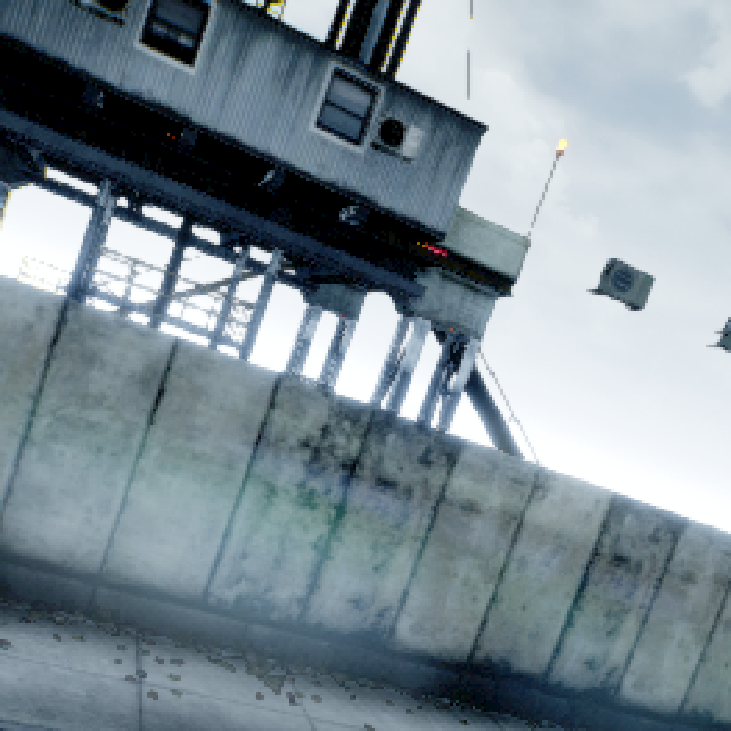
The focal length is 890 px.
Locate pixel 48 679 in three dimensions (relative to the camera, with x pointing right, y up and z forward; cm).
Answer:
(-303, -305, 843)

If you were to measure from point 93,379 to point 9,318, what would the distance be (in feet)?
3.36

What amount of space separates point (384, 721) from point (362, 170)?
8317mm

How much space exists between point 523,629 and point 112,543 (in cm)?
552

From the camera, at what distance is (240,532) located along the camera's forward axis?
10.7m

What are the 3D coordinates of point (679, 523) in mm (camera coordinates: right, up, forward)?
(4517, -2297, 12256)

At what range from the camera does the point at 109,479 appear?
1027 centimetres

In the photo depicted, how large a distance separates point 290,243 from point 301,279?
31.3 ft

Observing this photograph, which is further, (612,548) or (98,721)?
(612,548)

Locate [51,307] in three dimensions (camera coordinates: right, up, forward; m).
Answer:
(-3.32, 0.54, 9.99)

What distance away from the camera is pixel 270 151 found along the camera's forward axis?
1399 centimetres

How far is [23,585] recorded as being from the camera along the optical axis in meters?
10.1

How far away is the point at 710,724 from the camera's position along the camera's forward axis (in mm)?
12726

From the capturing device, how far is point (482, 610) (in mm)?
11577

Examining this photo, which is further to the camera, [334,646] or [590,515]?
[590,515]

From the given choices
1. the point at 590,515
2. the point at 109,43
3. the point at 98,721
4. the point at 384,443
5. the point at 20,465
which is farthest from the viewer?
the point at 109,43

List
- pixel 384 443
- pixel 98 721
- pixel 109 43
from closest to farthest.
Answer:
pixel 98 721 < pixel 384 443 < pixel 109 43

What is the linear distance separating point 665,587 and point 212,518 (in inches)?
257

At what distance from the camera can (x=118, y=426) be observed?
10.2 m

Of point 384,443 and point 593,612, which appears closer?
point 384,443

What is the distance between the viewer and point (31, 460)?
33.0 feet

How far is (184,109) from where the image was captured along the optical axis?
13642 mm

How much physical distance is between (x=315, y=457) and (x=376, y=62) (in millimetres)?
11339
